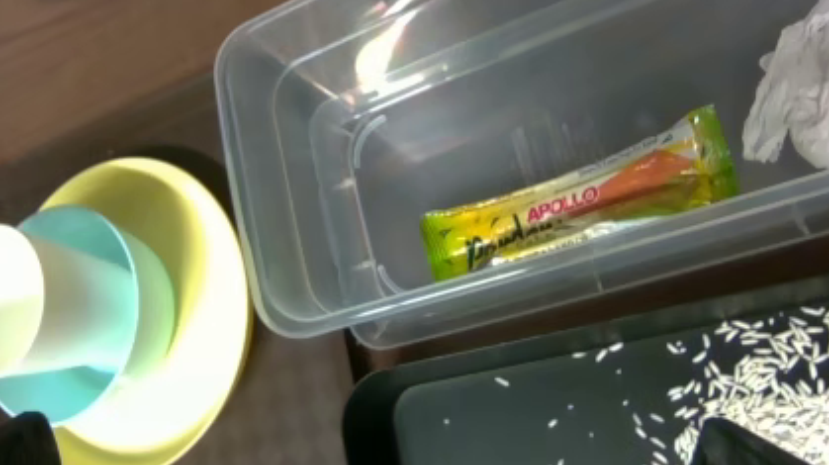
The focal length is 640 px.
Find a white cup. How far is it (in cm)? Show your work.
Position in the image: (36, 301)
Endpoints: (35, 238), (35, 371)
Size in the image = 371 - 238 = 133 px
Physical size ≈ 6.4 cm
Distance = focal length · physical size / size in the image = 640 · 6.4 / 133 = 30.8 cm
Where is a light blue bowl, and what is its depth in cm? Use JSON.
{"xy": [58, 394], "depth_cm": 35.4}
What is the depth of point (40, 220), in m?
0.358
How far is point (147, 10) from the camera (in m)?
0.428
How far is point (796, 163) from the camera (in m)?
0.266
